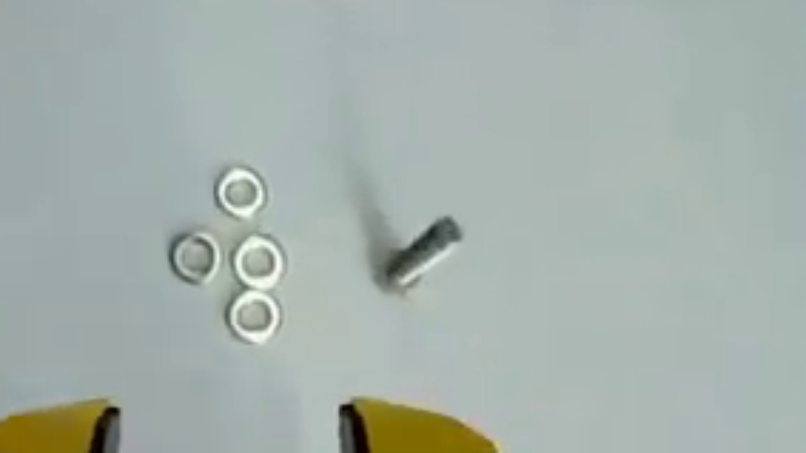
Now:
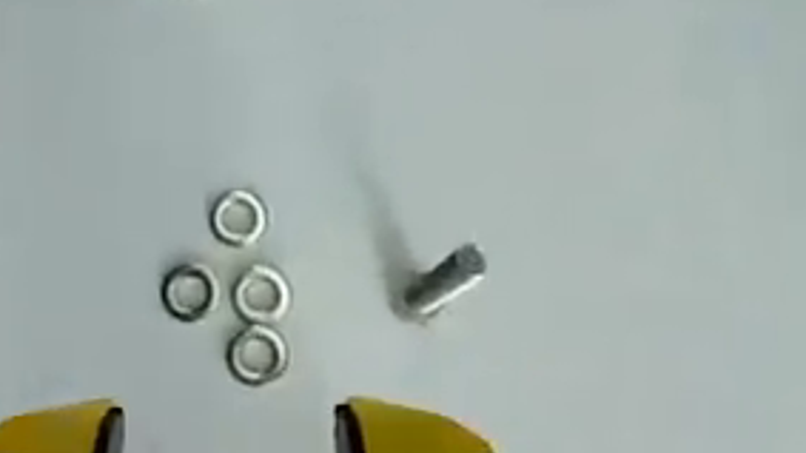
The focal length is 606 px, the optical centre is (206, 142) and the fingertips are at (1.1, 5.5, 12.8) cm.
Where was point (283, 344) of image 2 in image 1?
[277, 308]
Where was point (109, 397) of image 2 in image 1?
[106, 397]
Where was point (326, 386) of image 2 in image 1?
[315, 349]
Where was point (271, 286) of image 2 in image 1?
[267, 255]
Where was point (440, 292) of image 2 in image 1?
[418, 262]
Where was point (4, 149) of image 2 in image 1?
[23, 125]
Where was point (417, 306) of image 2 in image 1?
[396, 277]
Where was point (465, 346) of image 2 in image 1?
[442, 316]
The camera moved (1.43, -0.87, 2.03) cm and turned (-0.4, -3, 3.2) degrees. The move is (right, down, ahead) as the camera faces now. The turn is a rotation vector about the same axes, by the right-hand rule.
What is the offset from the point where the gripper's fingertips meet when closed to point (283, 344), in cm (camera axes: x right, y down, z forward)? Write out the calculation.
Same point in image 1: (277, 308)
Lens distortion: too large to triangulate
Depth by eye ≈ 18.4 cm
Right of the camera ≈ 2.5 cm
Down from the camera ≈ 6.4 cm
Offset = (right, down, depth) - fingertips = (2.5, 6.4, 18.4) - (1.1, 5.5, 12.8) = (1.4, 0.9, 5.6) cm
Is that point where the fingertips would close? no
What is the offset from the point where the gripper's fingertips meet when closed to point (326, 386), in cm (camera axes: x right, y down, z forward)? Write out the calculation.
Same point in image 1: (315, 349)
Lens distortion: too large to triangulate
Depth by eye ≈ 17.7 cm
Right of the camera ≈ 3.8 cm
Down from the camera ≈ 7.7 cm
Offset = (right, down, depth) - fingertips = (3.8, 7.7, 17.7) - (1.1, 5.5, 12.8) = (2.7, 2.2, 4.9) cm
Is that point where the fingertips would close? no
